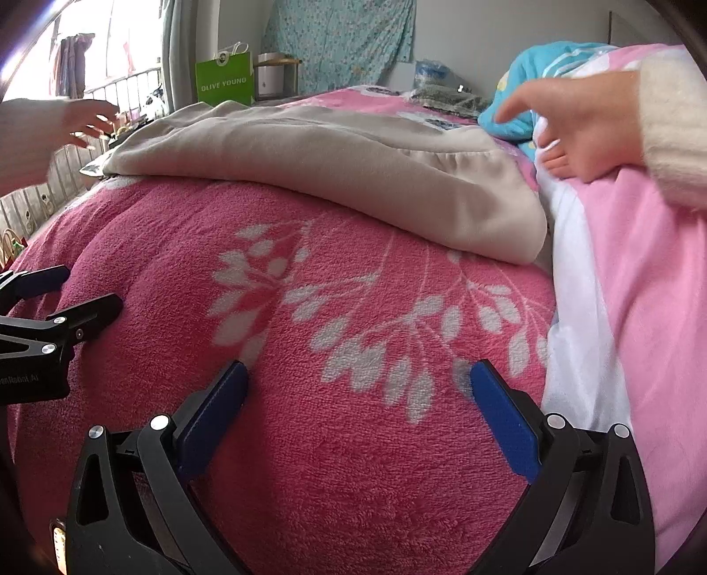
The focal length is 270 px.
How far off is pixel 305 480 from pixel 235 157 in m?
0.203

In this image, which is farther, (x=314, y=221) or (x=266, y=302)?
(x=314, y=221)

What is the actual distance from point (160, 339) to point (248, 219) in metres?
0.094

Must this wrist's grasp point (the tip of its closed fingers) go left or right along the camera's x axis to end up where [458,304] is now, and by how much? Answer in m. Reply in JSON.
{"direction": "right", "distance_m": 0.050}

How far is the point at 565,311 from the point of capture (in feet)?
0.406

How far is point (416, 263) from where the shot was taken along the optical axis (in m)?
0.159

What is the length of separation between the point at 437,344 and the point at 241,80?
1119mm

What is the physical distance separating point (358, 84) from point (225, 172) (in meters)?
2.222

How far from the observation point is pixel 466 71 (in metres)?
1.389

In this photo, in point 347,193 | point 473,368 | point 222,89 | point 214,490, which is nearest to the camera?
point 214,490

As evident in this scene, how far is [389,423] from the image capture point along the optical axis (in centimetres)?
9.8

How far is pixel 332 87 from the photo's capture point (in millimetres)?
1813

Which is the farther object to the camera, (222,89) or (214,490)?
(222,89)

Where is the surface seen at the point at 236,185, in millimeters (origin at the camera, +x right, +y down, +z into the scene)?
(-99, -83, 187)

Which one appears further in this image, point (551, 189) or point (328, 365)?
point (551, 189)

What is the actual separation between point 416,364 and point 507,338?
0.172 ft

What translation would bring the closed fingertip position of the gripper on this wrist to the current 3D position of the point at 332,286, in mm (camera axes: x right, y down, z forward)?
(-16, -38, 11)

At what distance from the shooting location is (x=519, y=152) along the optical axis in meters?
0.478

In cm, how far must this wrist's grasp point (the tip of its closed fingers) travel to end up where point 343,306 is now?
3.1

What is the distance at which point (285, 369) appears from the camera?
110 mm

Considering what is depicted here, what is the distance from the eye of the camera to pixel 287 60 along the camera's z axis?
1.466 m

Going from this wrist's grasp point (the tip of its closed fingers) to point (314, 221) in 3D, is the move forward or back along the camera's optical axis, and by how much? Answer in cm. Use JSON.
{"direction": "forward", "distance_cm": 4.3}

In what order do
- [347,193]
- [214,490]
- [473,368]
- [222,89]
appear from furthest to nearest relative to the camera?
[222,89]
[347,193]
[473,368]
[214,490]

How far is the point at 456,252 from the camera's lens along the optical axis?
0.171 metres

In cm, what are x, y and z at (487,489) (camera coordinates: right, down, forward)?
(4.9, 7.9, 7.9)

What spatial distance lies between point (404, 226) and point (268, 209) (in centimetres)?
9.1

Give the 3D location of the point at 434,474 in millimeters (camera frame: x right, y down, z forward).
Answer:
(27, 70, 85)
